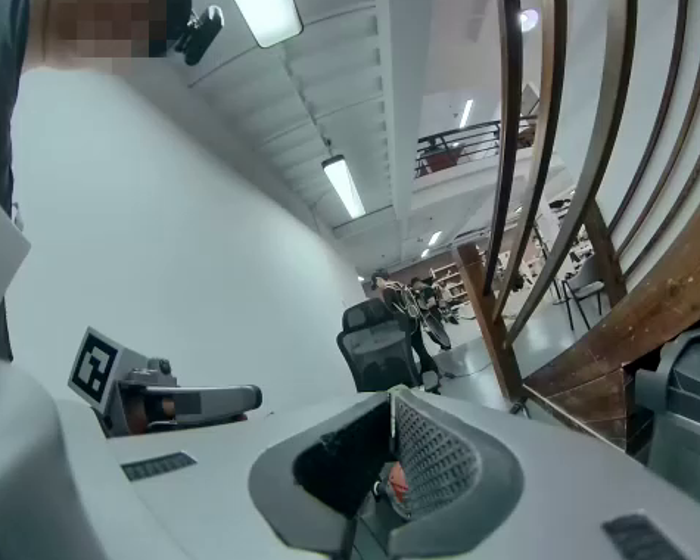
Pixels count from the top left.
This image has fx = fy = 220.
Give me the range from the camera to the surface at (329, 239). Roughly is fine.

Close to 141 inches.

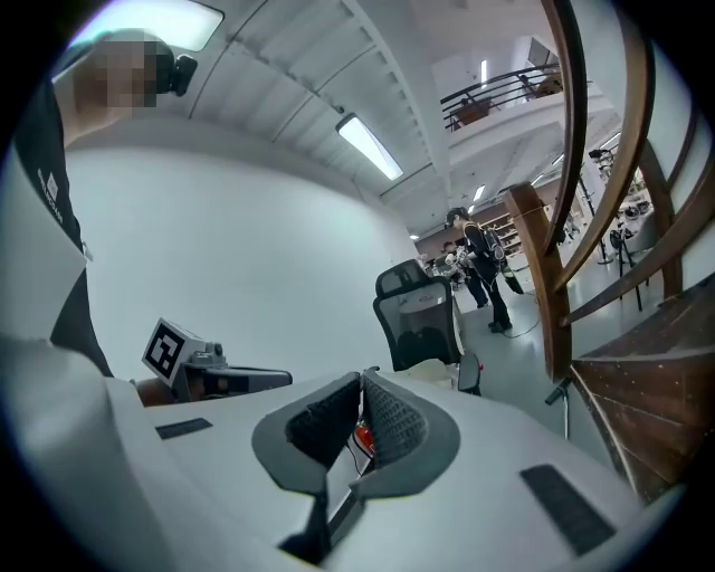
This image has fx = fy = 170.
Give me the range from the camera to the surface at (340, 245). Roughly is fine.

Close to 60 inches.

